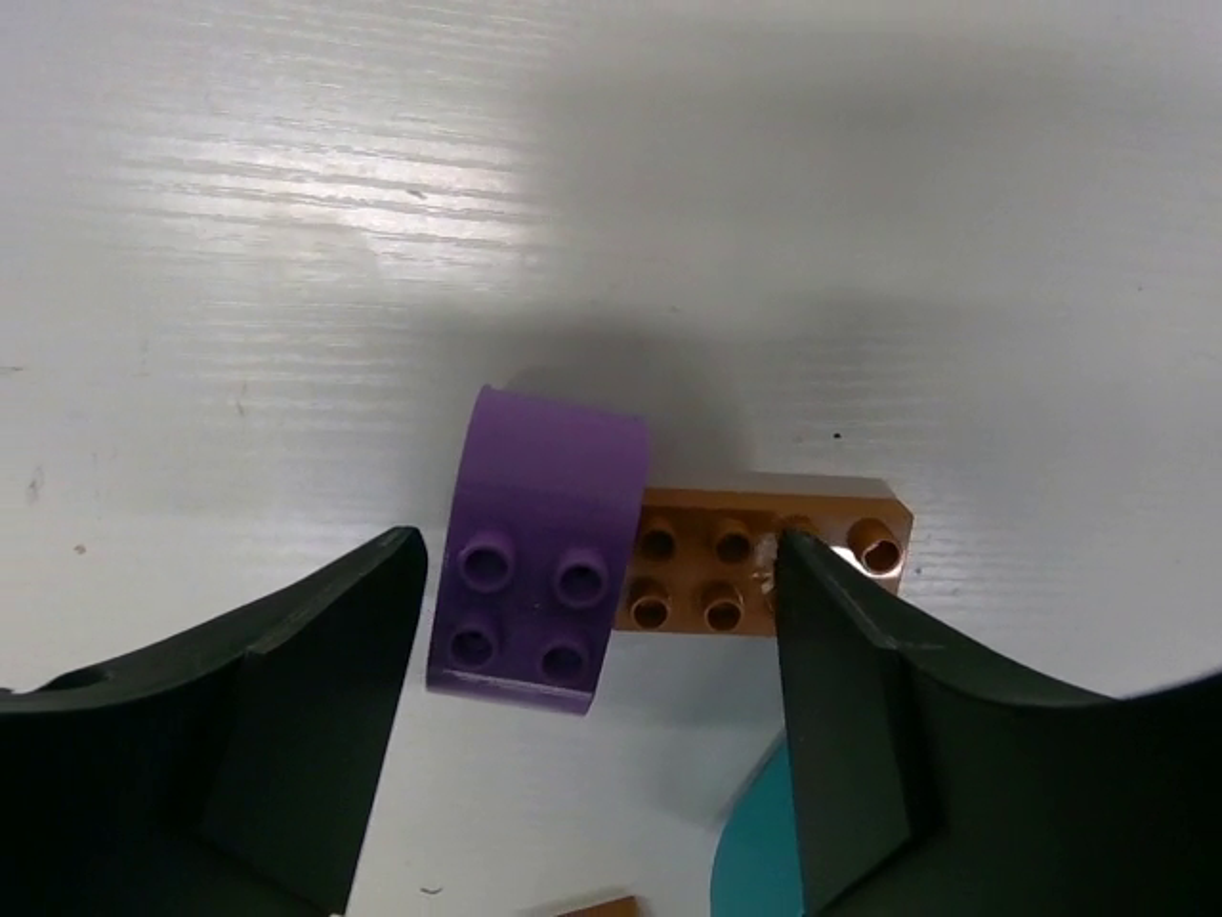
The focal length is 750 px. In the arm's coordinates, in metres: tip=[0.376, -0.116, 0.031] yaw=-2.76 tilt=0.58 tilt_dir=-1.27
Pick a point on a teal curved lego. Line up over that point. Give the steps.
Teal curved lego: pixel (757, 874)
Going straight down, the gripper lands at: (580, 549)
Offset right in the picture ~ 0.041 m
Offset up in the picture ~ -0.081 m
Picture right, in the arm's axes = (cos(yaw), sin(yaw)) = (cos(-2.76), sin(-2.76)) = (-0.928, -0.372)
Picture up, in the arm's axes = (-sin(yaw), cos(yaw)) = (0.372, -0.928)
Move = offset right * picture right + offset up * picture up = 0.041 * (-0.928, -0.372) + (-0.081) * (0.372, -0.928) = (-0.068, 0.060) m
Target = tip + move = (0.376, -0.116) + (-0.068, 0.060) = (0.308, -0.056) m
Distance to move = sqrt((-0.068)**2 + 0.060**2) = 0.091 m
Lined up before moving (within 0.02 m)? 0.091 >= 0.02, so no
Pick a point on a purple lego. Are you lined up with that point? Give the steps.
Purple lego: pixel (548, 488)
Going straight down, the gripper lands at: (580, 549)
Offset right in the picture ~ -0.005 m
Offset up in the picture ~ 0.019 m
Picture right, in the arm's axes = (cos(yaw), sin(yaw)) = (cos(-2.76), sin(-2.76)) = (-0.928, -0.372)
Picture up, in the arm's axes = (-sin(yaw), cos(yaw)) = (0.372, -0.928)
Move = offset right * picture right + offset up * picture up = -0.005 * (-0.928, -0.372) + 0.019 * (0.372, -0.928) = (0.012, -0.016) m
Target = tip + move = (0.376, -0.116) + (0.012, -0.016) = (0.388, -0.132) m
Distance to move = sqrt(0.012**2 + (-0.016)**2) = 0.02000 m
Lined up (within 0.02 m)? 0.02000 >= 0.02, so no
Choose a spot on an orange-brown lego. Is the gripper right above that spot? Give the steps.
Orange-brown lego: pixel (707, 543)
Going straight down, the gripper lands at: (580, 549)
Offset right in the picture ~ 0.028 m
Offset up in the picture ~ -0.004 m
Picture right, in the arm's axes = (cos(yaw), sin(yaw)) = (cos(-2.76), sin(-2.76)) = (-0.928, -0.372)
Picture up, in the arm's axes = (-sin(yaw), cos(yaw)) = (0.372, -0.928)
Move = offset right * picture right + offset up * picture up = 0.028 * (-0.928, -0.372) + (-0.004) * (0.372, -0.928) = (-0.027, -0.007) m
Target = tip + move = (0.376, -0.116) + (-0.027, -0.007) = (0.349, -0.123) m
Distance to move = sqrt((-0.027)**2 + (-0.007)**2) = 0.028 m
Lined up (within 0.02 m)? 0.028 >= 0.02, so no
